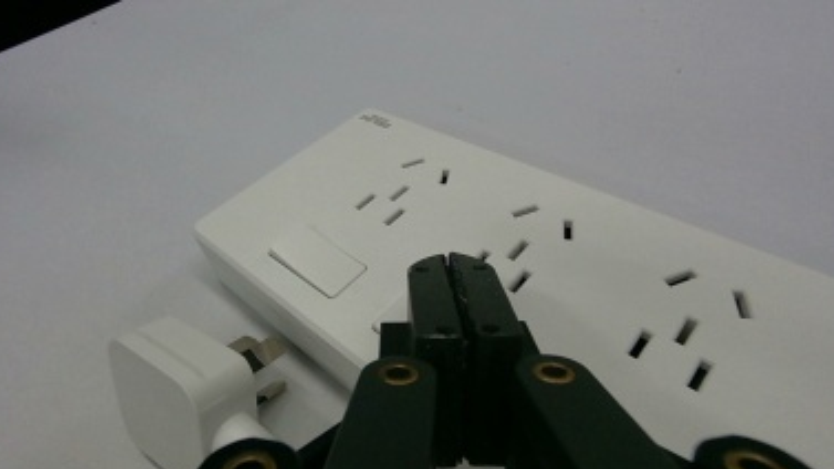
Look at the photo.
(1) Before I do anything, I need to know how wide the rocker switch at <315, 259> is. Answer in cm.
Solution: 1.5
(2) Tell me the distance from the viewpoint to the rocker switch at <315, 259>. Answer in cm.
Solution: 13.5
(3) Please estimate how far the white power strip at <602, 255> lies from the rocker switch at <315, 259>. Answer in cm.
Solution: 7.7
